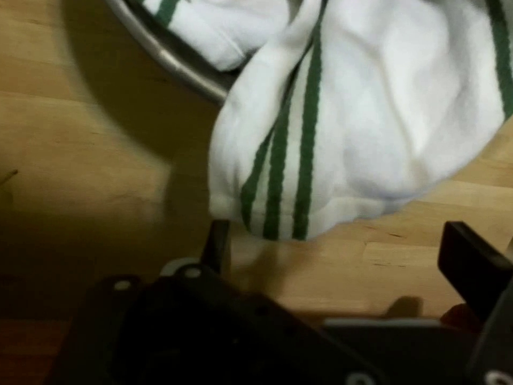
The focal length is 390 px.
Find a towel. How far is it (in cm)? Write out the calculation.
Position in the image: (379, 90)
Edge pixels: (217, 119), (505, 119)
Apparent size = 505 - 217 = 288 px
Physical size ≈ 12.3 cm
Distance = focal length · physical size / apparent size = 390 · 12.3 / 288 = 16.7 cm
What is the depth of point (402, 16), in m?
0.181
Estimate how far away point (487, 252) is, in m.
0.129
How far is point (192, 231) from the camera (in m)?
0.340
